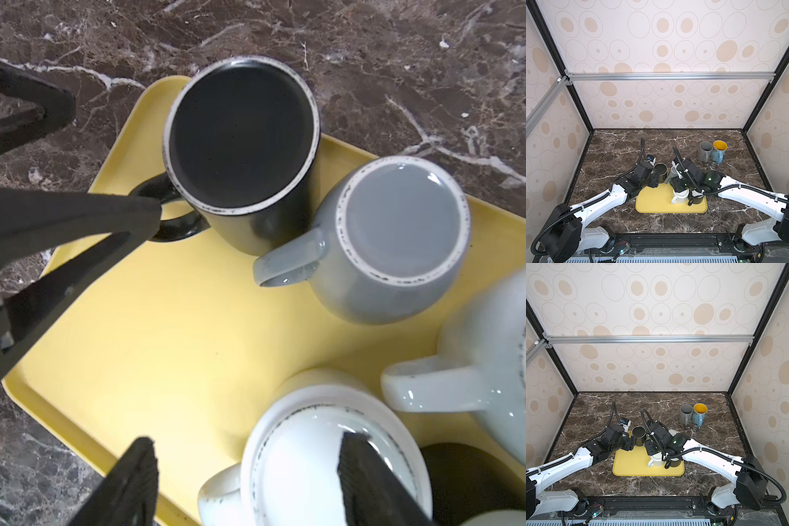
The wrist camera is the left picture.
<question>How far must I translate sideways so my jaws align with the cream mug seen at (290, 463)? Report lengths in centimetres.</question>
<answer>1.9 cm right</answer>
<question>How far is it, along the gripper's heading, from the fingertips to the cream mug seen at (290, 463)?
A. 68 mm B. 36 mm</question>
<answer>B</answer>
